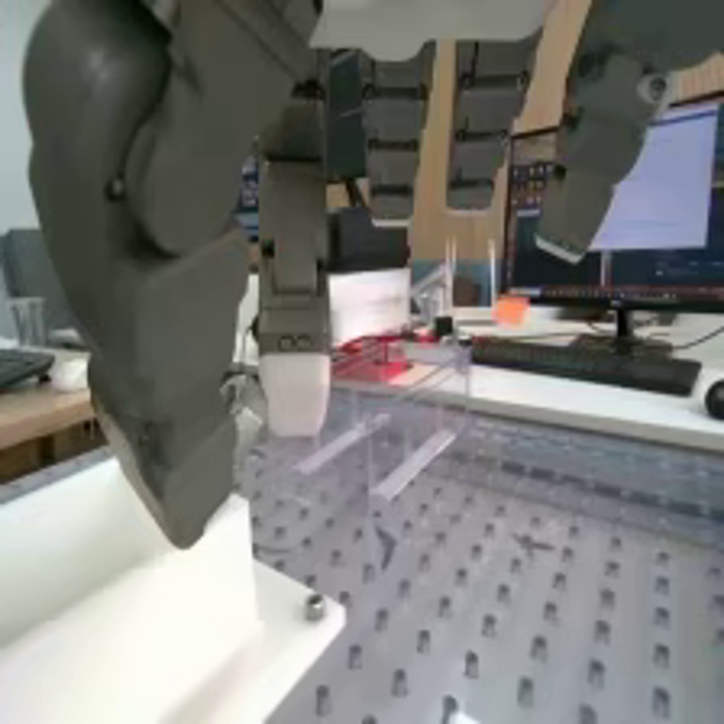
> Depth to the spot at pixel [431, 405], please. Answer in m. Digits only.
0.387
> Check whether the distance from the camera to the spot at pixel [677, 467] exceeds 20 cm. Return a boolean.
True
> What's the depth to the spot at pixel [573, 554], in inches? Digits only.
10.7
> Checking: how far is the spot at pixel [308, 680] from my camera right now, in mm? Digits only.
198
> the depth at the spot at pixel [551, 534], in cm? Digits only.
28.9
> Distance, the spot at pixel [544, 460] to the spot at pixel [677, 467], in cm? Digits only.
10.4
